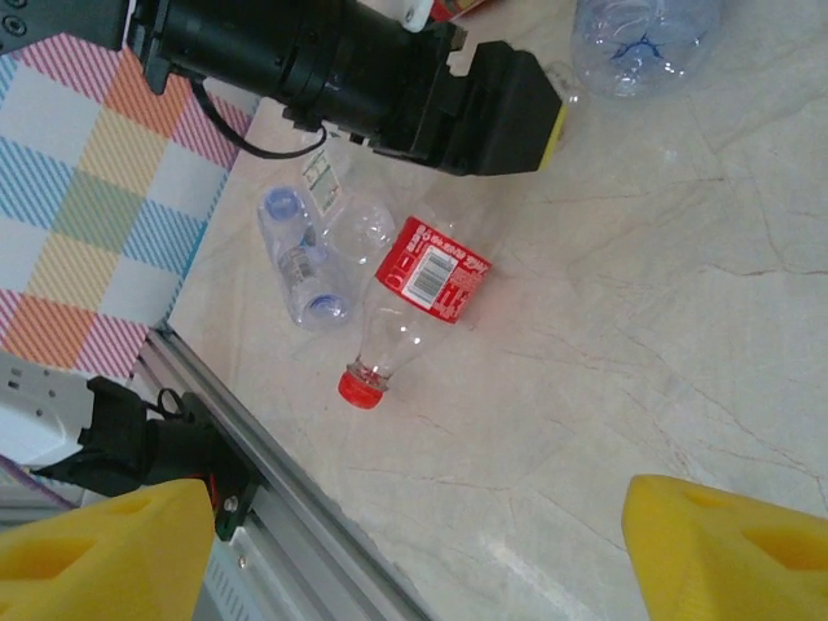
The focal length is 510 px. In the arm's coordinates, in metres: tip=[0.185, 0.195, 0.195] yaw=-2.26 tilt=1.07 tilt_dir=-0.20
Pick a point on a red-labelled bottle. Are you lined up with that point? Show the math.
Red-labelled bottle: at (434, 278)
Going straight down, the gripper lands at: (694, 525)
Gap right in the image ≈ -0.100 m
Gap up in the image ≈ 0.138 m
Image right, in the arm's axes = (cos(yaw), sin(yaw)) = (cos(-2.26), sin(-2.26)) = (-0.636, -0.772)
Image up, in the arm's axes = (-sin(yaw), cos(yaw)) = (0.772, -0.636)
Move = gap right × image right + gap up × image up = -0.100 × (-0.636, -0.772) + 0.138 × (0.772, -0.636) = (0.170, -0.011) m
New position = tip + move = (0.185, 0.195) + (0.170, -0.011) = (0.355, 0.184) m
Distance to move = √(0.170² + (-0.011)²) = 0.170 m
Lined up (within 0.02 m)? 0.170 ≥ 0.02, so no
